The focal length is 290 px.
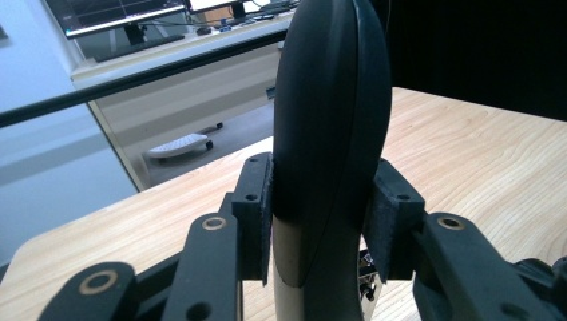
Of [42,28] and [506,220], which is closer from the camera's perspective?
[506,220]

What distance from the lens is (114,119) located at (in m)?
1.297

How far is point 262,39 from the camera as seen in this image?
120.6cm

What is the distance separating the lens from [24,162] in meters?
1.162

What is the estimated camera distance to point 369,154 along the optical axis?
7.8cm

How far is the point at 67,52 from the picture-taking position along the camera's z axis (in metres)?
1.320

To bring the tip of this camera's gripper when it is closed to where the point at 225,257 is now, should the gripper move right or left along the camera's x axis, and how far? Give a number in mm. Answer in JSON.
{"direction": "left", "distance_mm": 21}

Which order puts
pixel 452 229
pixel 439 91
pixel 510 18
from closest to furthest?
pixel 452 229 < pixel 510 18 < pixel 439 91

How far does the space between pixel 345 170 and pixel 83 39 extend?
2.151 m

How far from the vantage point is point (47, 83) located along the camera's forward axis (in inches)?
43.49

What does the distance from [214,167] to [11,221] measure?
1.244m

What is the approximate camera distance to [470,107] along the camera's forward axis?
536mm

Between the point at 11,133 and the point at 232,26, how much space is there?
1.049 meters

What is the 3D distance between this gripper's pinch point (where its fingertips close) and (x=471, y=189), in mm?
332

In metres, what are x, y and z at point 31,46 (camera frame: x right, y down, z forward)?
(-0.916, -0.414, 1.046)

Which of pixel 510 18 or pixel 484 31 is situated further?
pixel 484 31

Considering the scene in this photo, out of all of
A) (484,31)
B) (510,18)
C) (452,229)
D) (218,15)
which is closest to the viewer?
(452,229)

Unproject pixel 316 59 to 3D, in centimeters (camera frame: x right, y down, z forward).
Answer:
(0.8, -2.6, 7.4)

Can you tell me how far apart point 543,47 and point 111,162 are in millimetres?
1775

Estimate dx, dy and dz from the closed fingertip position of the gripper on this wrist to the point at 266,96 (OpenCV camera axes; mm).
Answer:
(-109, -371, 1555)

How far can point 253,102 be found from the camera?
1.648m

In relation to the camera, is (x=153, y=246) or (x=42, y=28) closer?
(x=153, y=246)

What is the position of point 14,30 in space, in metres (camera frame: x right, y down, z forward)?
(-0.943, -0.455, 1.010)

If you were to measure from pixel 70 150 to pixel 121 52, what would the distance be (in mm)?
592

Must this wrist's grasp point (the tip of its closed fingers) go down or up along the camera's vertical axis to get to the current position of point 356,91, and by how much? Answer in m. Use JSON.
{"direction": "up", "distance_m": 0.024}

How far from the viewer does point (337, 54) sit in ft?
0.231

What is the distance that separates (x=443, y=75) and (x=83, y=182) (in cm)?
173.2
